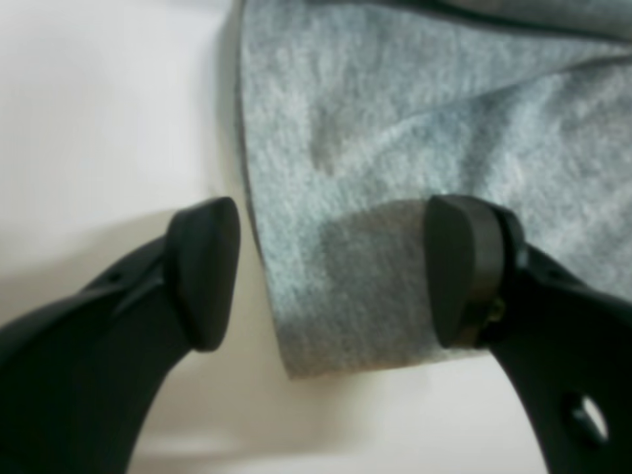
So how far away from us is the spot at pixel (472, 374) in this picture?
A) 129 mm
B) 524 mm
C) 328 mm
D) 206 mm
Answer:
A)
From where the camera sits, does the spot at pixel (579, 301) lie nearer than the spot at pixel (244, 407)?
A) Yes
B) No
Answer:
A)
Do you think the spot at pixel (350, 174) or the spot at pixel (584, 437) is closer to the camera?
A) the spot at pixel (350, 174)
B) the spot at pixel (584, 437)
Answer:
B)
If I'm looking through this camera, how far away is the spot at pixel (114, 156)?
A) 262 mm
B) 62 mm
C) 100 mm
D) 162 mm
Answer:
D)
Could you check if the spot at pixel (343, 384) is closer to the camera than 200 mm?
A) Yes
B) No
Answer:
A)
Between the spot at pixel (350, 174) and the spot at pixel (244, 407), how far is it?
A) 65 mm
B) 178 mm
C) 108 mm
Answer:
C)
